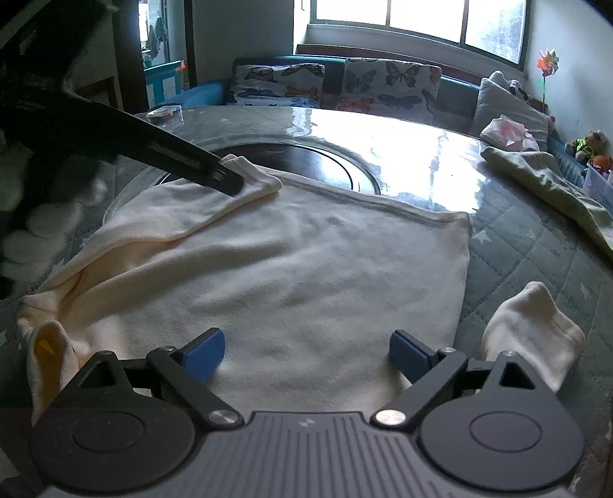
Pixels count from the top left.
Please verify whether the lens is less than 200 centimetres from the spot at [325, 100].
Yes
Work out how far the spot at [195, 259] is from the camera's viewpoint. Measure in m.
0.198 metres
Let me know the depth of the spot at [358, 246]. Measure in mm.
223 millimetres
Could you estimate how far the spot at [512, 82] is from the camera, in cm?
130.6 centimetres
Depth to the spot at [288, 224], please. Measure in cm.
24.6 centimetres
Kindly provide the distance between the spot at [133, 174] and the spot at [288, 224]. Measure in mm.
258 millimetres
